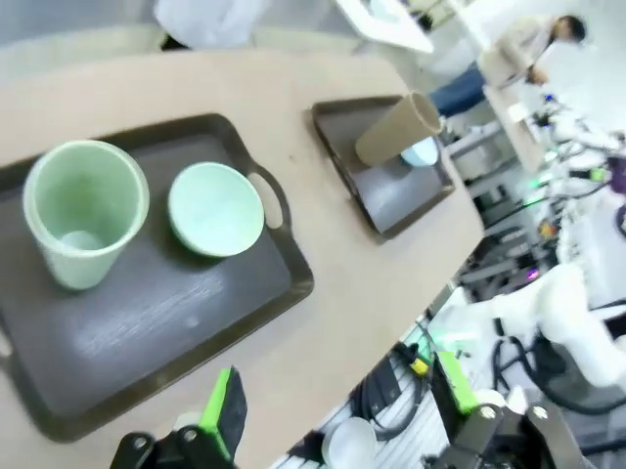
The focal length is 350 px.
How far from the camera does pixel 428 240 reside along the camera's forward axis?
74.4 cm

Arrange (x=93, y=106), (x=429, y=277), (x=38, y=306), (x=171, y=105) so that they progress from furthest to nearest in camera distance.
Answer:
(x=429, y=277) > (x=171, y=105) > (x=93, y=106) > (x=38, y=306)

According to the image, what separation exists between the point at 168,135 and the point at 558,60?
4.649 m

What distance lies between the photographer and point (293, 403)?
0.429 meters

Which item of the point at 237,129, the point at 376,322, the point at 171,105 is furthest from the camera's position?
the point at 376,322

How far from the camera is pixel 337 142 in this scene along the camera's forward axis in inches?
25.48

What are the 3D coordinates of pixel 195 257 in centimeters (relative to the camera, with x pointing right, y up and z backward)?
(-13.9, -2.1, -40.7)

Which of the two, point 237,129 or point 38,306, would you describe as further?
point 237,129

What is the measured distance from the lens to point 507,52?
1773mm

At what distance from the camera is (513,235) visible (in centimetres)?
243.1

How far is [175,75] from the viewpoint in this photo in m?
0.470

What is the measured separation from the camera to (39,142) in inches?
12.57

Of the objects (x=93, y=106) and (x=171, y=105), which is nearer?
(x=93, y=106)

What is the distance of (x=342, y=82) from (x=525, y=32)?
1.750 m

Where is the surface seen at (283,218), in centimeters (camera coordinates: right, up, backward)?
(-4.0, 3.0, -48.2)

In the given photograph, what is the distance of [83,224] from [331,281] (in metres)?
0.353

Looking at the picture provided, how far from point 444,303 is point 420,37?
1.112 meters

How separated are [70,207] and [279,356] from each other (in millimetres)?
303

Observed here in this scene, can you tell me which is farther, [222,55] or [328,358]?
[222,55]

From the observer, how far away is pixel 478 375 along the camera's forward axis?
992 millimetres

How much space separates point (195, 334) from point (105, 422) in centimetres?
14.5

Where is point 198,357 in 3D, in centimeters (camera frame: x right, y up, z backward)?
(-12.3, -12.5, -35.5)

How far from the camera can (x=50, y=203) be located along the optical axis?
0.238 metres
